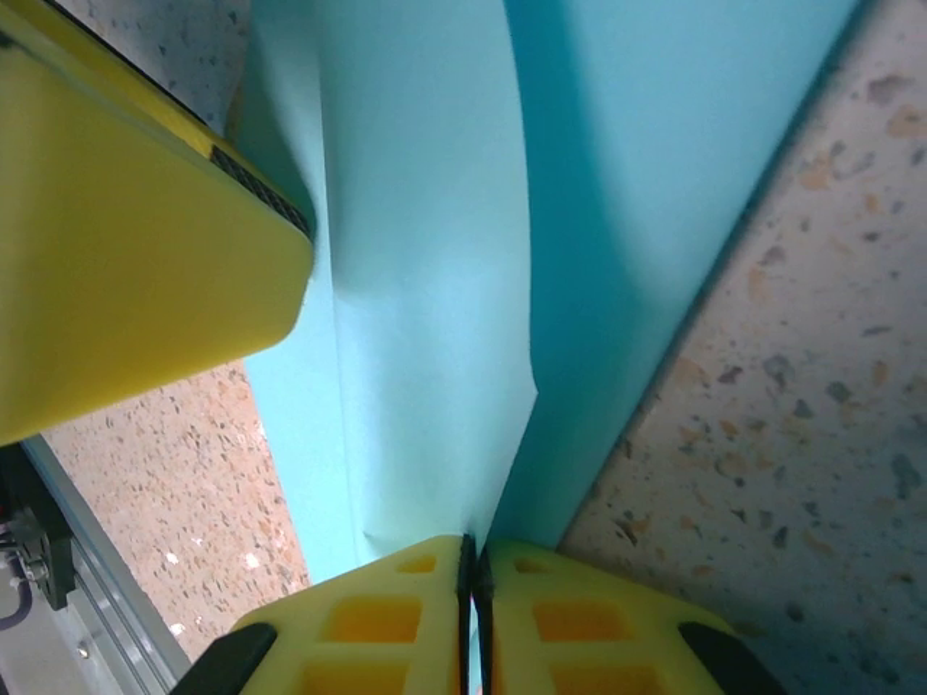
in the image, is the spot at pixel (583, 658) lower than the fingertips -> yes
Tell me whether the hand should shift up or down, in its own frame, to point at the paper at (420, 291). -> up
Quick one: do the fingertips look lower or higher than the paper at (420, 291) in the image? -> lower
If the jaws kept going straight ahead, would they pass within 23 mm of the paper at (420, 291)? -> no
